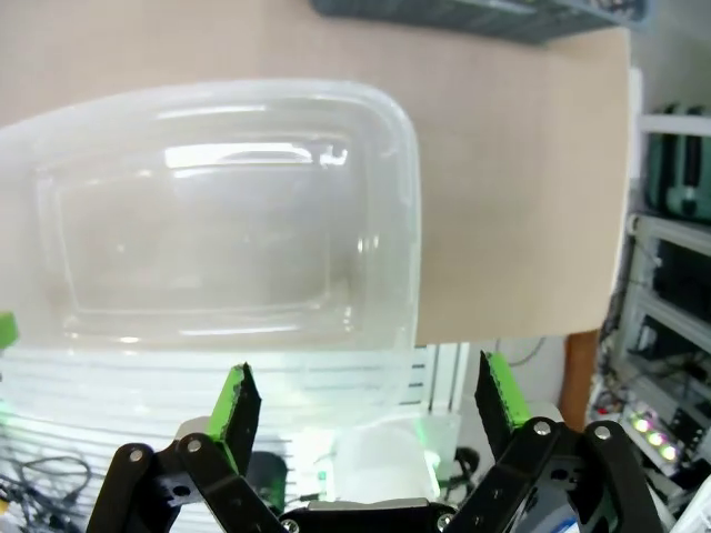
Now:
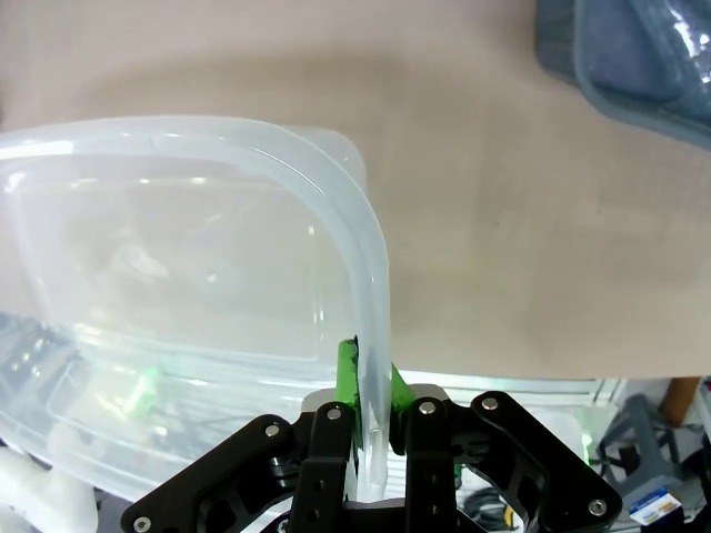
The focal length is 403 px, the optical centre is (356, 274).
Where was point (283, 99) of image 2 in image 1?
[44, 70]
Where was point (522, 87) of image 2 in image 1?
[229, 24]
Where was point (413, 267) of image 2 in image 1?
[140, 217]
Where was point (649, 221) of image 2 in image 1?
[388, 139]
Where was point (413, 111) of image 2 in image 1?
[135, 62]
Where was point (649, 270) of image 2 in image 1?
[405, 198]
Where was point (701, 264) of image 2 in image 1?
[478, 187]
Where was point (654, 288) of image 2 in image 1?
[420, 220]
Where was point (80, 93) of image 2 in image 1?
out of view
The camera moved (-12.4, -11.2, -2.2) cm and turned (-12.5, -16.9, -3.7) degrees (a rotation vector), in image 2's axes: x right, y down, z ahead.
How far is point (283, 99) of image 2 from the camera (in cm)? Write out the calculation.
Match in image 1: (44, 70)
Lens distortion: too large to triangulate
Estimated depth ~ 27.5 cm
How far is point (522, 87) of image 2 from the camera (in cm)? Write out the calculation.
Match in image 1: (229, 24)
Lens distortion: too large to triangulate
Estimated depth ~ 23.8 cm
